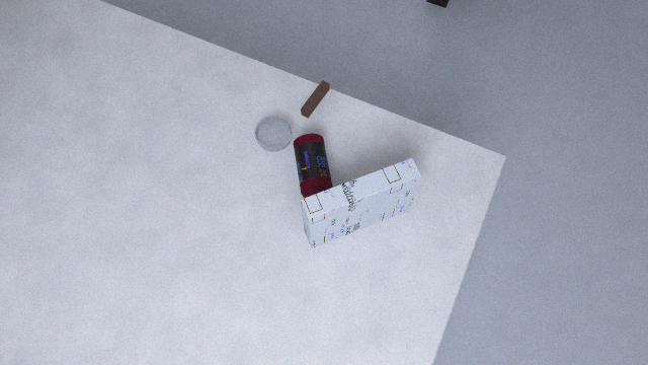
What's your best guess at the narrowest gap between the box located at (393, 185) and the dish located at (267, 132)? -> 5.7in
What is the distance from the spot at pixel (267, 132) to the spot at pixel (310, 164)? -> 4.8in
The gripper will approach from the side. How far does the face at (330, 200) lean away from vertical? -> 90 deg
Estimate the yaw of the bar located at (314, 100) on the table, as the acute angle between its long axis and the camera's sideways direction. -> 58 deg
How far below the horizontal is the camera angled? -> 65 deg
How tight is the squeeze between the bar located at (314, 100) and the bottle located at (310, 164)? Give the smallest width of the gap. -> 2.3in
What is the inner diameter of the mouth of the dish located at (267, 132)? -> 2.3in
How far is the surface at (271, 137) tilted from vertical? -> 90 deg
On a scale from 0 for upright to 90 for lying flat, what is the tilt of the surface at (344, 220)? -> 0 deg
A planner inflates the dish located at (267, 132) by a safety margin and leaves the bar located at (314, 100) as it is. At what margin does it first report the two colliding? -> 1.1in
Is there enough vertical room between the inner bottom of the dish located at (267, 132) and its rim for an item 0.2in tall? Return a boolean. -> true
